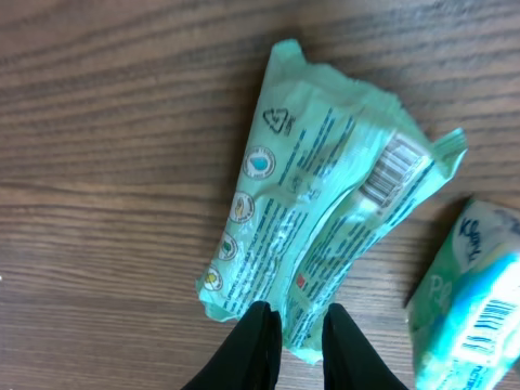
Does the barcode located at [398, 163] appear somewhere other than right of the photo's centre? Return JSON.
Answer: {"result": "no"}
For someone standing behind the camera and facing the same way, is the barcode to their left or right of the mint-green plastic wipes pack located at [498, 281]? Return JSON.
Answer: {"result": "left"}
Want the mint-green plastic wipes pack farther from the image centre? Push it from which side, left or right? Return JSON.
Answer: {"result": "left"}
